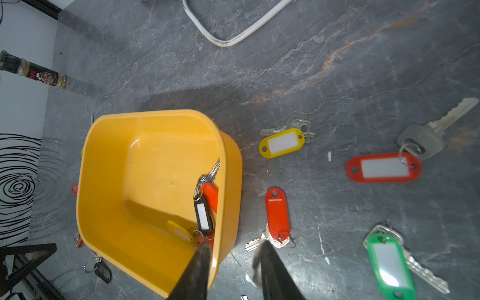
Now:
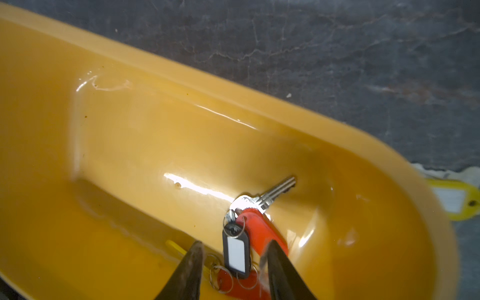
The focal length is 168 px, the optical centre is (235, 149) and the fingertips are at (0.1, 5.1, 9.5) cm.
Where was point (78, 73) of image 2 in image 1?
[131, 138]
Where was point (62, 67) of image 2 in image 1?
[125, 137]
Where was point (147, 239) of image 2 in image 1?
[158, 227]
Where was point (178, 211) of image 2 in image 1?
[174, 201]
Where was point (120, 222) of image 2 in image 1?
[144, 220]
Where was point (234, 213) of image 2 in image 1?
[198, 188]
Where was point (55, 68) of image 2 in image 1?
[122, 137]
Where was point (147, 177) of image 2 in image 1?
[160, 188]
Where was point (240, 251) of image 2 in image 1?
[203, 212]
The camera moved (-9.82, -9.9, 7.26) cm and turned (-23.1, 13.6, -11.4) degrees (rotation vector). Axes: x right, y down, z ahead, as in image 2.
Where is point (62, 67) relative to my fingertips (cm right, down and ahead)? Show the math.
Match in image 1: (125, 137)
Lens distortion: small
Corrected for the turn = (125, 137) rotated by (23.1, -13.6, 11.4) degrees = (42, 11)
Parallax in y = 11 - 67 = -56 px
Pixels from centre = 11 - 149 = -138 px
Depth = (focal length · move down - pixels from centre · move ahead) / parallax = (168 · (-9.9) - (-138) · 7.26) / (-56) = (-1663.2 - (-1001.88)) / (-56) = -661.32 / (-56) = 11.8 cm
Right of the camera ≈ -12.2 cm
Down from the camera ≈ -5.3 cm
Offset = (right, down, depth) - fingertips = (-12.2, -5.3, 11.8) - (0.1, 5.1, 9.5) = (-12.3, -10.4, 2.3) cm
Between the fingers? no
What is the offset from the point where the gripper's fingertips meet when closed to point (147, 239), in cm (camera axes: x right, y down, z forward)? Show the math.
Match in image 1: (158, 227)
Lens distortion: small
Corrected for the turn = (158, 227) rotated by (23.1, -13.6, 11.4) degrees = (104, 139)
Parallax in y = 139 - 239 = -100 px
Pixels from centre = 139 - 149 = -10 px
Depth = (focal length · move down - pixels from centre · move ahead) / parallax = (168 · (-9.9) - (-10) · 7.26) / (-100) = (-1663.2 - (-72.6)) / (-100) = -1590.6 / (-100) = 15.9 cm
Right of the camera ≈ -8.4 cm
Down from the camera ≈ 8.0 cm
Offset = (right, down, depth) - fingertips = (-8.4, 8.0, 15.9) - (0.1, 5.1, 9.5) = (-8.5, 2.9, 6.4) cm
Between the fingers? no
